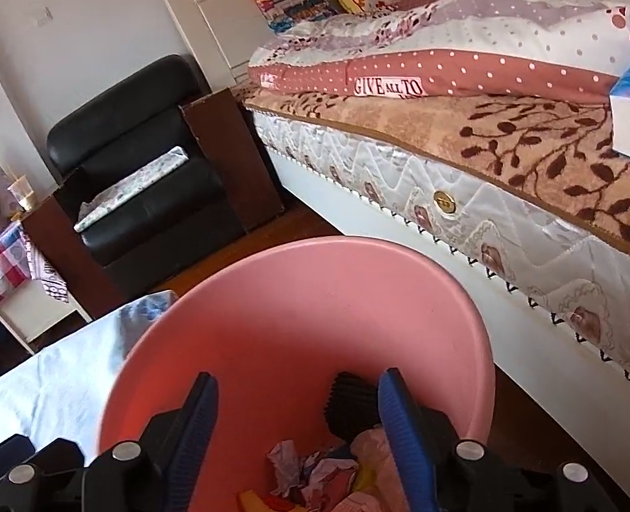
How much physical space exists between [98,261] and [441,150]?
4.094 feet

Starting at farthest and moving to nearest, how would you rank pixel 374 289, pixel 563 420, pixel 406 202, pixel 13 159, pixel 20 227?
pixel 13 159 → pixel 20 227 → pixel 406 202 → pixel 563 420 → pixel 374 289

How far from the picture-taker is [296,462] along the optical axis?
325 millimetres

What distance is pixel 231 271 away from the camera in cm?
26.9

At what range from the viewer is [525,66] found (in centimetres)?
34.5

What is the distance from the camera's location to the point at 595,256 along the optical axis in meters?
0.287

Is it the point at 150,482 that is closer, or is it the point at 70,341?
the point at 150,482

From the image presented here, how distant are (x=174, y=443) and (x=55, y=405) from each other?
0.301 metres

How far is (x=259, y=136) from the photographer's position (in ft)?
4.366

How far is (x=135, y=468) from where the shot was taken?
6.6 cm

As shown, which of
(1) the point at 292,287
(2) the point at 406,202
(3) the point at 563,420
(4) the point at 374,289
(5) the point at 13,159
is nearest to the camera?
(4) the point at 374,289

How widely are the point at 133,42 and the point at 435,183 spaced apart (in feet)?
5.926

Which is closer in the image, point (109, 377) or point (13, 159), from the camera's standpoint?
point (109, 377)

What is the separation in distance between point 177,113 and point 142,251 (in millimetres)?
721

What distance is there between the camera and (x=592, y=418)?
0.357 m

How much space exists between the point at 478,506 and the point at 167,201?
133.5 centimetres

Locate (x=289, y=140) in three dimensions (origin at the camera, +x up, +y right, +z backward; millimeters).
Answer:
(331, -70, -1042)

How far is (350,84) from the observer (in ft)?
2.180

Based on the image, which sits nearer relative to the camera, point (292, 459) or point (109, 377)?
point (109, 377)

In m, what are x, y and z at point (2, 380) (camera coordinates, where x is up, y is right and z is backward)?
(-0.144, -0.377, -0.320)

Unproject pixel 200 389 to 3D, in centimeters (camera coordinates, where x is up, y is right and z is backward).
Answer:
(-4.0, -3.4, -10.4)

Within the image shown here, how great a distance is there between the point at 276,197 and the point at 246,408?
1202 millimetres

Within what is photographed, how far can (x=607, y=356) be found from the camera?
319mm
